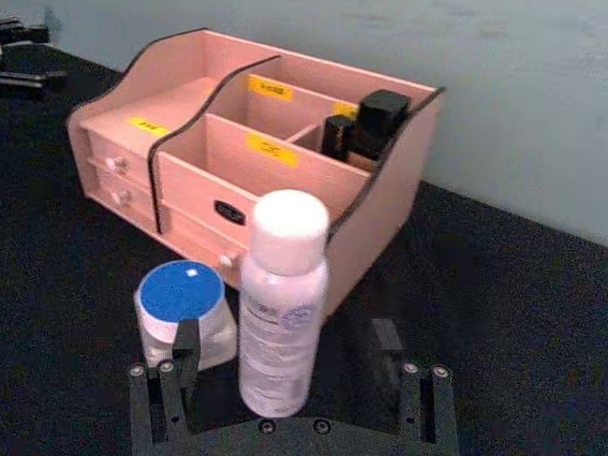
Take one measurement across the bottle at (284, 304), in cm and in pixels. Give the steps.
Physical size ≈ 4.2 cm
Endpoints: (239, 301), (322, 307)
Apparent size = sqrt((322 - 239)^2 + (307 - 301)^2) = 83 px
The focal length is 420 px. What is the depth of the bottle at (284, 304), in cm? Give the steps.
Distance = focal length * physical size / apparent size = 420 * 4.2 / 83 = 21.3 cm
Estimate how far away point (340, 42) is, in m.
0.487
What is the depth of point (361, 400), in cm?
27.3
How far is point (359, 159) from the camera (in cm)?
31.7
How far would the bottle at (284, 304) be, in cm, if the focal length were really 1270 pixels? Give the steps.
Distance = focal length * physical size / apparent size = 1270 * 4.2 / 83 = 64.3 cm
